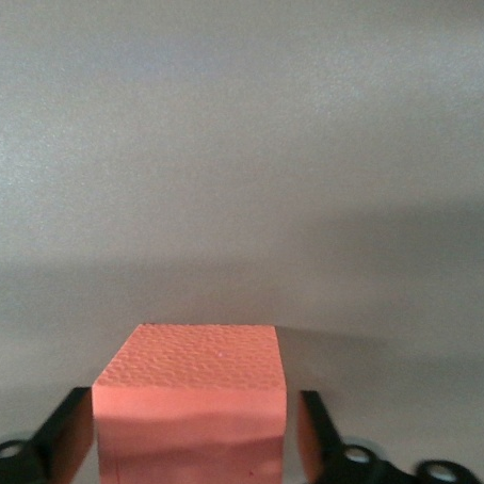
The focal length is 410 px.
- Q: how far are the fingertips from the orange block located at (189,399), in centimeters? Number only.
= 4.9
